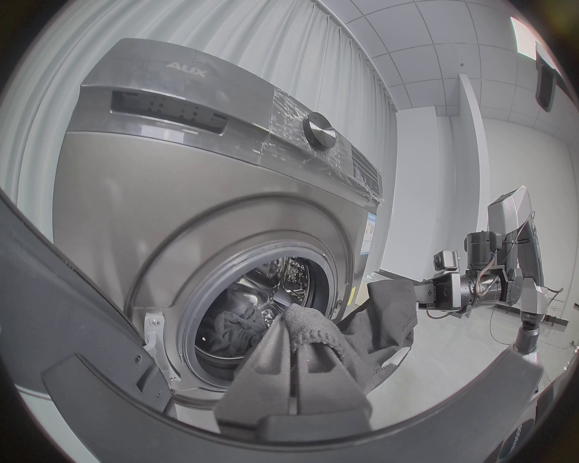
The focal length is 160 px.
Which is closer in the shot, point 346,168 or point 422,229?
point 346,168

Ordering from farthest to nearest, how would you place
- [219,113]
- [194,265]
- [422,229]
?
1. [422,229]
2. [194,265]
3. [219,113]

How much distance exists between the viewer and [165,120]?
0.099 m

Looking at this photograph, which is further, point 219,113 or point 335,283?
point 335,283

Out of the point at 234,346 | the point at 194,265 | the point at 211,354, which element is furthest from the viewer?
the point at 234,346

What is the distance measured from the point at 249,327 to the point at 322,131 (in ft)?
1.629

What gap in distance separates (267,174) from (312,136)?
3.36 inches

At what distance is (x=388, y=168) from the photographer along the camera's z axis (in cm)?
186.0

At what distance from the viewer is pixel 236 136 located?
0.142m

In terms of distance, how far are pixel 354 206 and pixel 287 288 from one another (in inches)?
17.28

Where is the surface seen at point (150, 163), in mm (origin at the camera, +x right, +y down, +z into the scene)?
(-121, -59, 102)

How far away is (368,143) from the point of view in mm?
1389

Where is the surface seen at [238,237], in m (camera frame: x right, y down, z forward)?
(-0.060, 0.008, 0.181)

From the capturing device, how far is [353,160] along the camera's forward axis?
282mm

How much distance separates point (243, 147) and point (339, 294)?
371mm

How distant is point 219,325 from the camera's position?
35.6cm

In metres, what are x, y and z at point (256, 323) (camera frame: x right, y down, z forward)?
(-0.106, 0.300, 0.461)

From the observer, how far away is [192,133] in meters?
0.117

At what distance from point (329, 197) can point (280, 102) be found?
16.1 cm

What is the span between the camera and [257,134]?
0.503 ft

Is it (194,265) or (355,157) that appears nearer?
(194,265)

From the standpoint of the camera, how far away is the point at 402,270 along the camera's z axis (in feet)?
6.635

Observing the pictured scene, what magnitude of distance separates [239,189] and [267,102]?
0.374 ft
